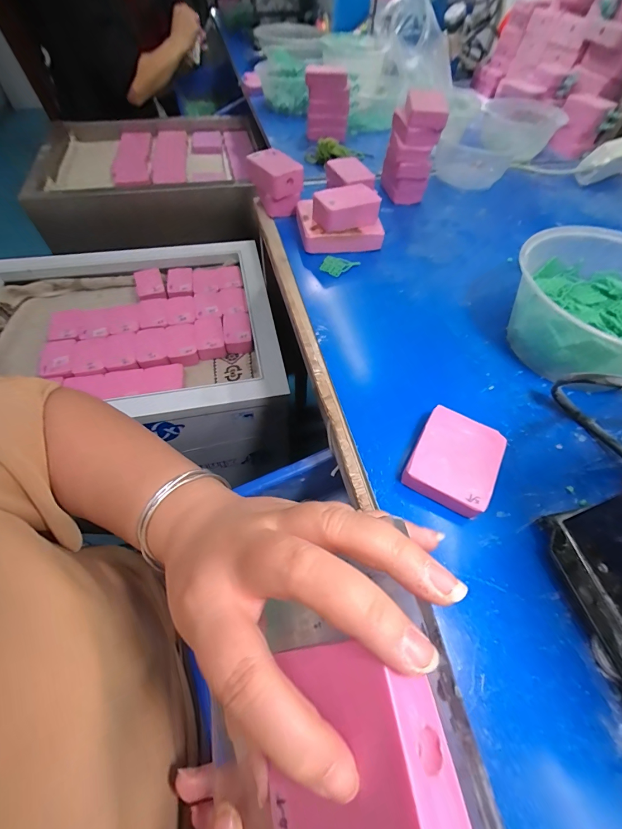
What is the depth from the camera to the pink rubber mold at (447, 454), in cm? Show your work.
Edges: (415, 444), (496, 482)
Real span across the view: about 6.7 cm
Span in the image = sqrt((496 - 415)^2 + (482 - 444)^2) = 89 px
Focal length: about 340 px
Depth = focal length * real span / span in the image = 340 * 6.7 / 89 = 25.6 cm
